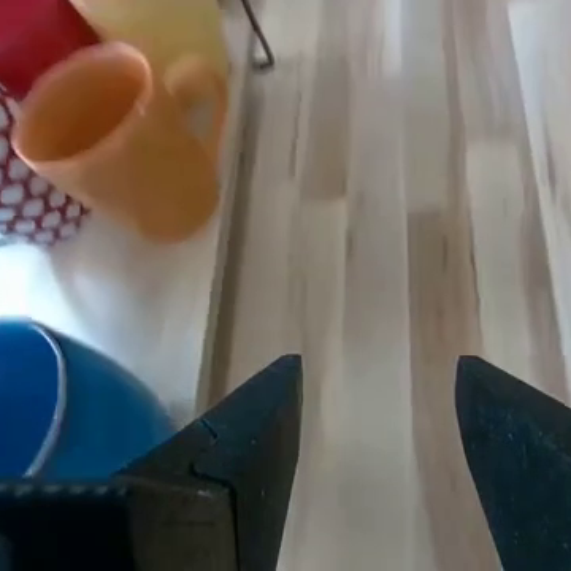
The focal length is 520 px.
(1) Does a move to the right take the gripper toward the blue mug seen at (27, 410)?
Solution: no
(2) Is the gripper to the left or right of the red mug seen at (13, 37) in the image?
Solution: right
(3) Which direction in the image, down or up, should the blue mug seen at (27, 410) be moved toward the red mug seen at (13, 37)?
Solution: up
